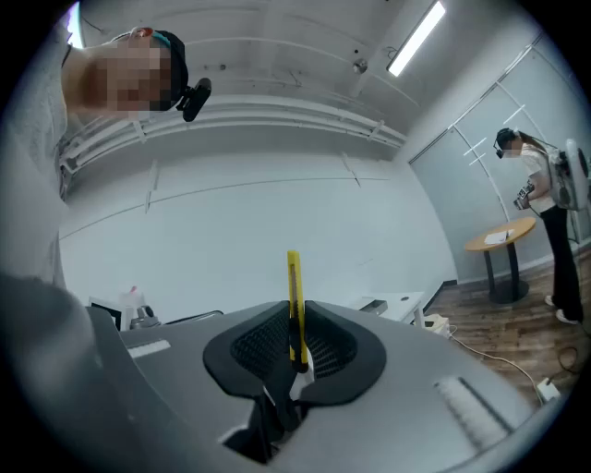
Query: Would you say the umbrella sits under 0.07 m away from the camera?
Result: I don't see any umbrella in this image.
Query: For this image, determine the depth of the surface at [283, 115].
Result: Approximately 1.25 m.
Query: Quick one: depth of the slim yellow cutter?
Result: Approximately 0.12 m.
